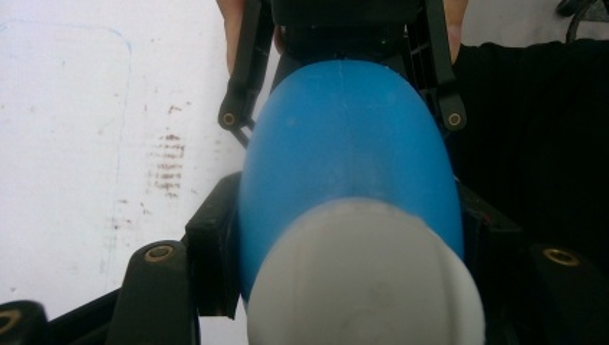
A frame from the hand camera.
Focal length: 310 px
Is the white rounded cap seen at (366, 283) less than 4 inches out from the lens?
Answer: Yes.
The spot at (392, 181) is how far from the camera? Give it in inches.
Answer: 2.6 inches.
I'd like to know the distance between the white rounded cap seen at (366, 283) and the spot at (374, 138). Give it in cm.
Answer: 3.3 centimeters.
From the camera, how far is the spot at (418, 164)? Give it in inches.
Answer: 2.8 inches.
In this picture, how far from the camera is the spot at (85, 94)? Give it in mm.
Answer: 365 millimeters.
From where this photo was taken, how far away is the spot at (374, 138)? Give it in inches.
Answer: 2.8 inches.
